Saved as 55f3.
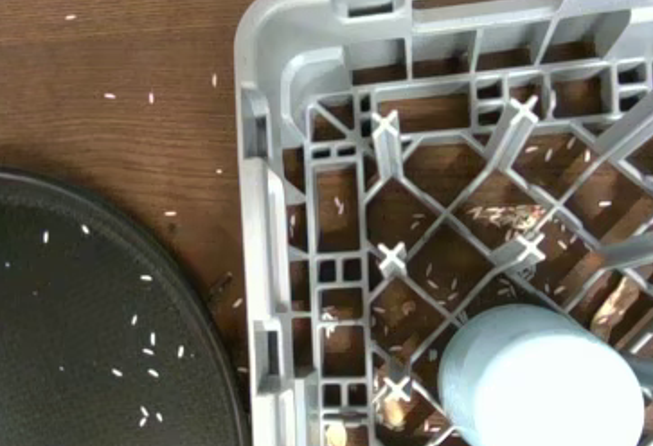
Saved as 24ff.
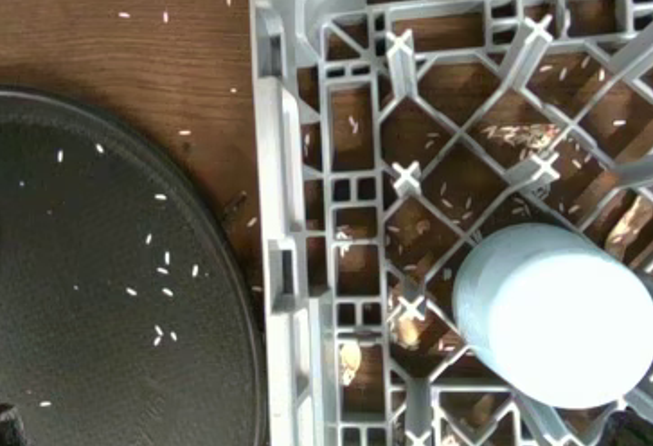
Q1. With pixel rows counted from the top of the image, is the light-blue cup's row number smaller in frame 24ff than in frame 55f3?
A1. yes

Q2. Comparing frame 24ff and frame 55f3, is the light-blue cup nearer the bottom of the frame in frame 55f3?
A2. yes

